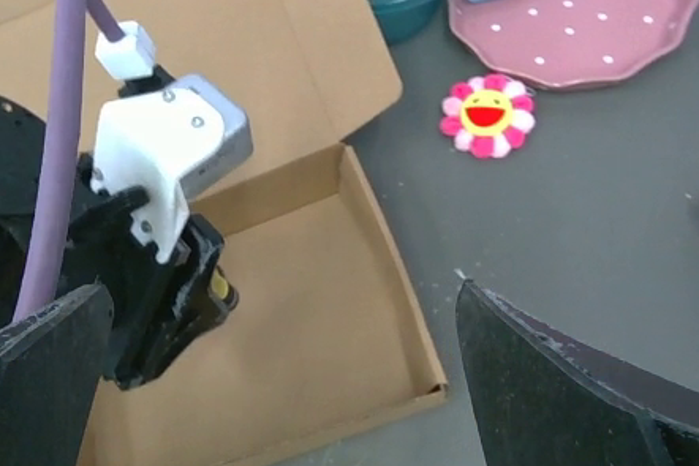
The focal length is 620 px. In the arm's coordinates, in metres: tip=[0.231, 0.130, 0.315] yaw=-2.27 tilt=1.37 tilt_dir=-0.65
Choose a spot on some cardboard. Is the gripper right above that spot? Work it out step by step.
Cardboard: pixel (323, 357)
Going straight down, the gripper lands at: (390, 455)
Error right in the image ≈ -0.044 m
Error up in the image ≈ 0.068 m
Image right, in the arm's axes = (cos(yaw), sin(yaw)) = (cos(-2.27), sin(-2.27)) = (-0.644, -0.765)
Image up, in the arm's axes = (-sin(yaw), cos(yaw)) = (0.765, -0.644)
Move = error right · image right + error up · image up = -0.044 · (-0.644, -0.765) + 0.068 · (0.765, -0.644) = (0.080, -0.010) m
Target = tip + move = (0.231, 0.130) + (0.080, -0.010) = (0.311, 0.120) m
Distance to move = √(0.080² + (-0.010)²) = 0.081 m
Lined up (within 0.02 m)? 0.081 ≥ 0.02, so no
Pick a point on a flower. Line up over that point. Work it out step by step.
Flower: pixel (489, 120)
Going straight down, the gripper lands at: (390, 455)
Error right in the image ≈ 0.096 m
Error up in the image ≈ 0.240 m
Image right, in the arm's axes = (cos(yaw), sin(yaw)) = (cos(-2.27), sin(-2.27)) = (-0.644, -0.765)
Image up, in the arm's axes = (-sin(yaw), cos(yaw)) = (0.765, -0.644)
Move = error right · image right + error up · image up = 0.096 · (-0.644, -0.765) + 0.240 · (0.765, -0.644) = (0.122, -0.228) m
Target = tip + move = (0.231, 0.130) + (0.122, -0.228) = (0.353, -0.098) m
Distance to move = √(0.122² + (-0.228)²) = 0.259 m
Lined up before moving (within 0.02 m)? 0.259 ≥ 0.02, so no
